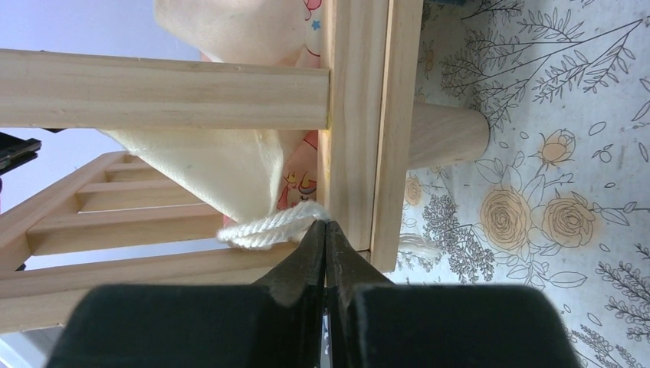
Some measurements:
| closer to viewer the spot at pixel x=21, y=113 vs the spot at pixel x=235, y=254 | spot at pixel x=21, y=113 |
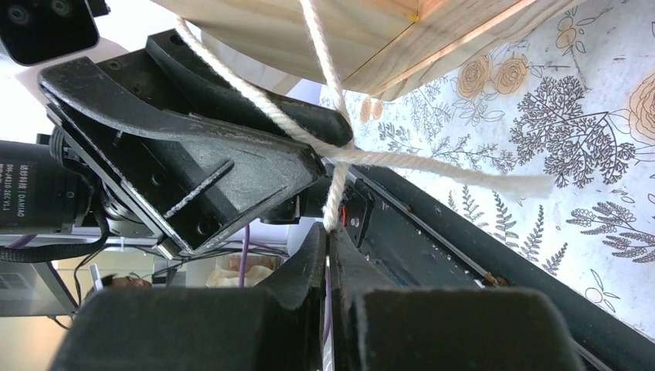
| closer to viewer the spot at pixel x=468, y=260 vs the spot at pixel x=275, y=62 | spot at pixel x=275, y=62 |
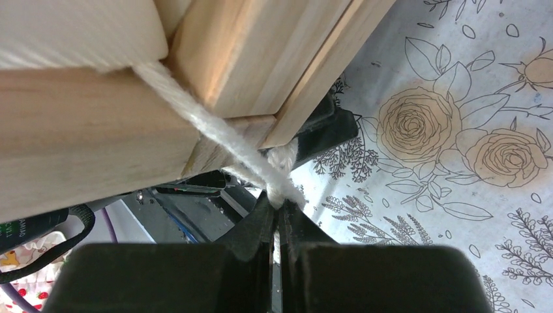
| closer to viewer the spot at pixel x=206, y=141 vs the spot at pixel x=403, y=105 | spot at pixel x=206, y=141 |
